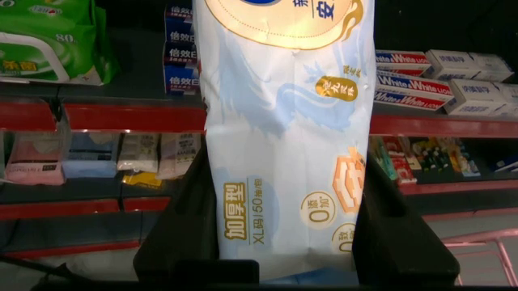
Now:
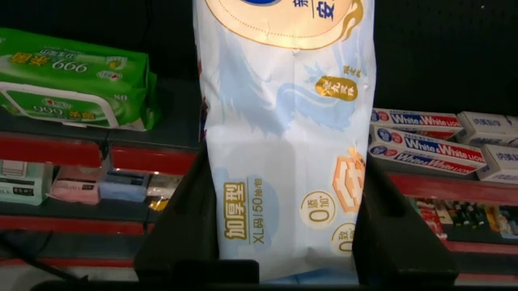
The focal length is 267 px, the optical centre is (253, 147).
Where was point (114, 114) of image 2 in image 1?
[61, 62]
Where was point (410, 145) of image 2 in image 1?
[384, 82]
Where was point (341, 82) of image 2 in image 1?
moved
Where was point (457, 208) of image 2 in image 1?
[425, 154]
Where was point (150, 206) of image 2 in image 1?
[123, 181]
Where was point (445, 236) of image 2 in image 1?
[415, 180]
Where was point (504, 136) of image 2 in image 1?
[468, 71]
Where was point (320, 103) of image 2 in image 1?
moved
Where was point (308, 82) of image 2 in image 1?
moved
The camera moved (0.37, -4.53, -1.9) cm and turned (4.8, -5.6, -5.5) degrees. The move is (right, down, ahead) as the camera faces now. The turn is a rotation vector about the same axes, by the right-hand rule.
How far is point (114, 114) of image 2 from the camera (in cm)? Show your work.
In image 1: (61, 62)
Lens distortion: small
Corrected for the turn = (61, 62) rotated by (-4.8, 5.6, 5.5) degrees = (109, 75)
Shift in y = 75 - 114 = -39 px
Pixels from centre = 75 - 147 = -72 px
Depth = (focal length * move down - pixels from centre * move ahead) / shift = (267 * (-4.53) - (-72) * (-1.9)) / (-39) = (-1209.51 - 136.8) / (-39) = -1346.31 / (-39) = 34.5 cm
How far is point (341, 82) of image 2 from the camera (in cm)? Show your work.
In image 1: it moved, so can't triangulate
Estimated depth ~ 8.4 cm
